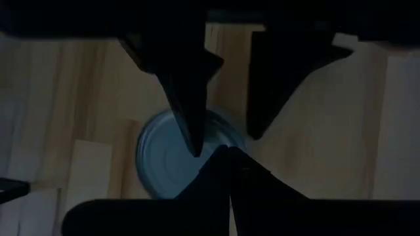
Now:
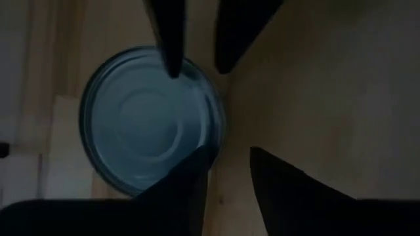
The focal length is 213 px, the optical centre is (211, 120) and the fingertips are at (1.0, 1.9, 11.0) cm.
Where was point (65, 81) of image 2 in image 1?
[84, 129]
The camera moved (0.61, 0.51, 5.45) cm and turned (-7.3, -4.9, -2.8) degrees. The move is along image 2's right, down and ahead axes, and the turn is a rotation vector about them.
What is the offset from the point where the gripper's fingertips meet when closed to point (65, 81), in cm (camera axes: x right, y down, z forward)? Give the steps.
Match in image 1: (84, 129)
Lens distortion: small
Corrected for the turn = (84, 129) rotated by (7.3, 4.9, 2.8) degrees = (107, 96)
Disparity in x = 107 - 65 = 42 px
Pixels from centre = 107 - 211 = -104 px
Depth = (focal length · move right - pixels from centre · move ahead) / disparity = (213 · 0.61 - (-104) · 5.45) / 42 = (129.93 - (-566.8)) / 42 = 696.73 / 42 = 16.6 cm
Right of the camera = (x - centre x) · depth / focal length = (65 - 211) · 16.6 / 213 = -11.4 cm
Down from the camera = (y - centre y) · depth / focal length = (81 - 120) · 16.6 / 213 = -3.0 cm
From the fingertips = (right, down, depth) - fingertips = (-11.4, -3.0, 16.6) - (1.0, 1.9, 11.0) = (-12.4, -4.9, 5.6) cm
Would closing now pinch that exact spot? no
